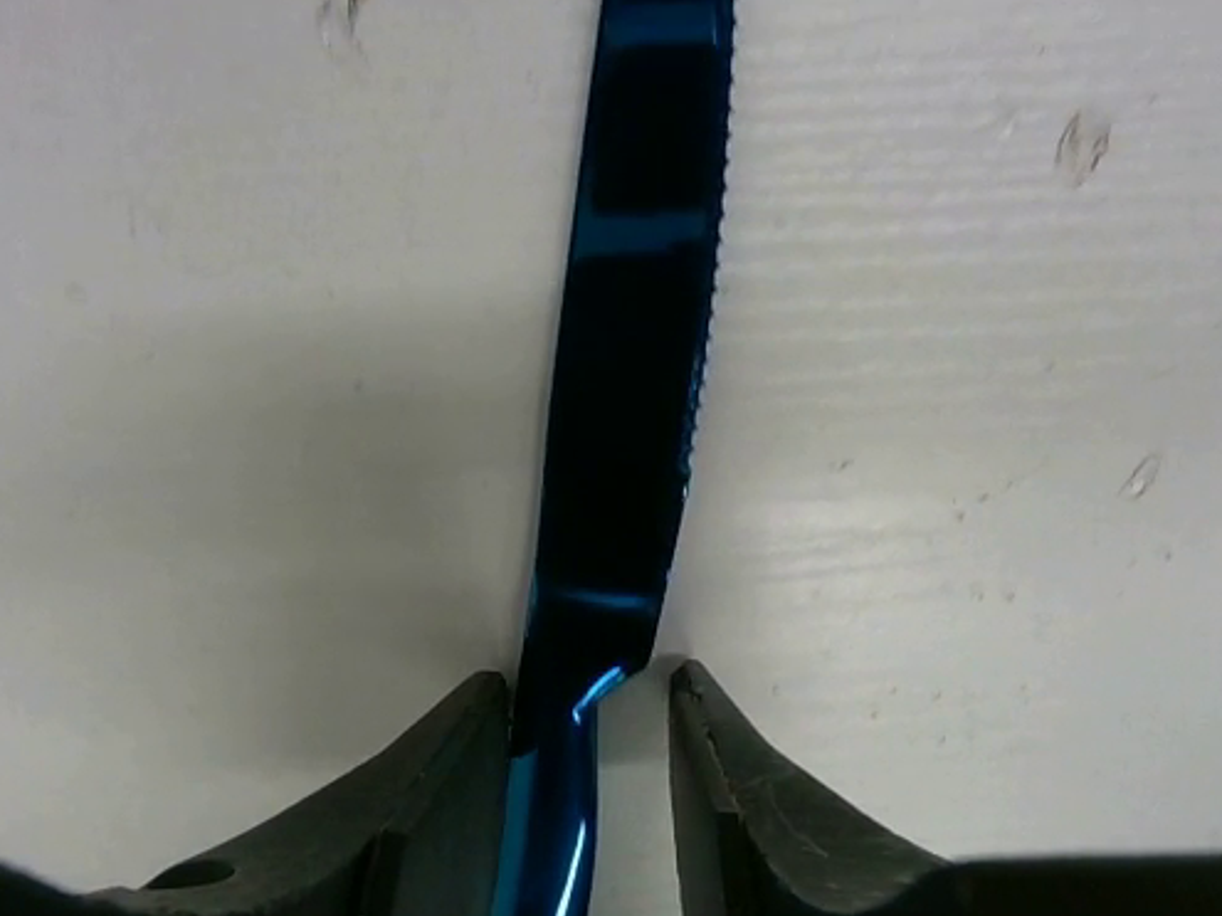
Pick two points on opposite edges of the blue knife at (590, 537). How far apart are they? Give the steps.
Physical size: about 1.9 cm
Endpoints: (536, 530), (676, 548)
Apparent size = sqrt((676 - 536)^2 + (548 - 530)^2) = 141 px
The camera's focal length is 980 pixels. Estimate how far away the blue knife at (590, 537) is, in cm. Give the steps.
Depth = focal length * physical size / apparent size = 980 * 1.9 / 141 = 13.2 cm
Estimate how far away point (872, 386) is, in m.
0.12
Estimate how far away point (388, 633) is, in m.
0.14
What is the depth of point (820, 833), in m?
0.09
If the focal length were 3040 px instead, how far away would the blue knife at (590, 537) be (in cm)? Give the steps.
Depth = focal length * physical size / apparent size = 3040 * 1.9 / 141 = 41.0 cm
